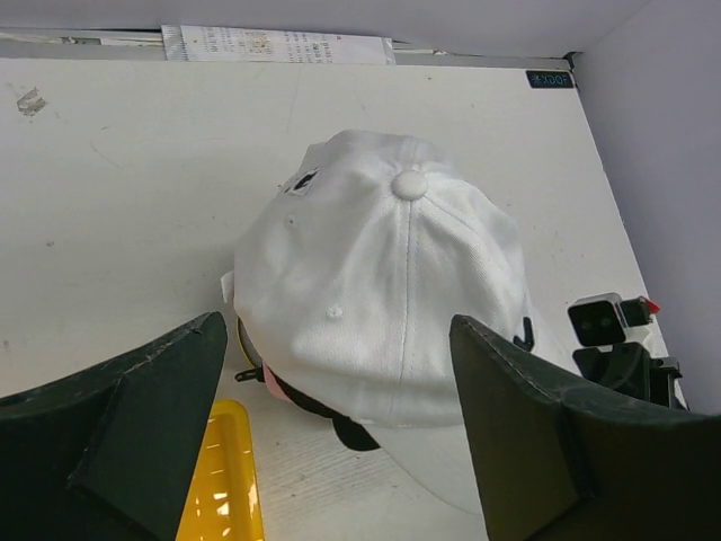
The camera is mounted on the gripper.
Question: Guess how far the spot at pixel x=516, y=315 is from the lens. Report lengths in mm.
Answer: 225 millimetres

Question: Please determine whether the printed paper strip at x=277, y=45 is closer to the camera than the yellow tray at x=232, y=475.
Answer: No

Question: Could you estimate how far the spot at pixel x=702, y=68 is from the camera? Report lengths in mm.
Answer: 676 millimetres

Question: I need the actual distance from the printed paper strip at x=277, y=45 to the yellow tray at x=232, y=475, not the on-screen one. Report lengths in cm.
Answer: 52.5 centimetres

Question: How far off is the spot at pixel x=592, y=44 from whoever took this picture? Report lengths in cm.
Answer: 81.4 centimetres

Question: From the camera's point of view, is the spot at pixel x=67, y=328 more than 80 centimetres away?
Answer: No

